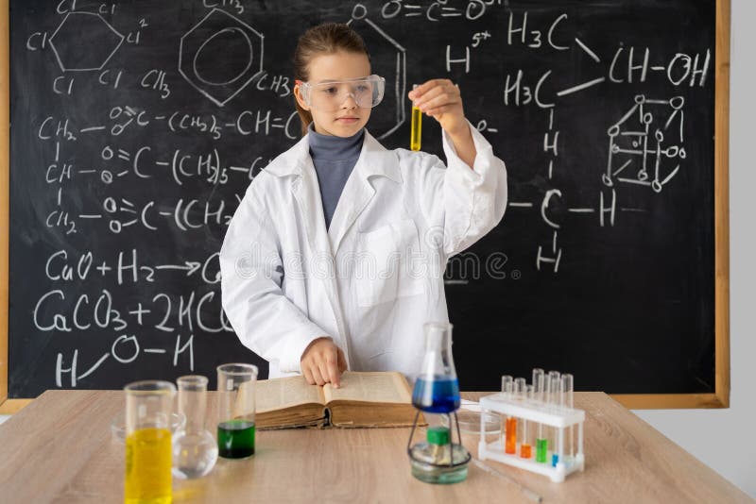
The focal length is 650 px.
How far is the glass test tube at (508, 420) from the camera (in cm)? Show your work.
Edges: (506, 375), (510, 453)
Actual span ≈ 13.4 cm
Span in the image = sqrt((510 - 506)^2 + (453 - 375)^2) = 78 px
Distance = focal length * actual span / span in the image = 650 * 13.4 / 78 = 111.7 cm
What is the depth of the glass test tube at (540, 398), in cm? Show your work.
Edges: (539, 368), (541, 463)
Actual span ≈ 15.7 cm
Span in the image = sqrt((541 - 539)^2 + (463 - 368)^2) = 95 px
Distance = focal length * actual span / span in the image = 650 * 15.7 / 95 = 107.4 cm
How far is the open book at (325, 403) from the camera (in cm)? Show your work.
Edges: (255, 402), (411, 399)
Actual span ≈ 30.1 cm
Span in the image = sqrt((411 - 255)^2 + (402 - 399)^2) = 156 px
Distance = focal length * actual span / span in the image = 650 * 30.1 / 156 = 125.4 cm
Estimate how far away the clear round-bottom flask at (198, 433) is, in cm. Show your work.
Edges: (195, 375), (194, 480)
Actual span ≈ 16.3 cm
Span in the image = sqrt((195 - 194)^2 + (480 - 375)^2) = 105 px
Distance = focal length * actual span / span in the image = 650 * 16.3 / 105 = 100.9 cm
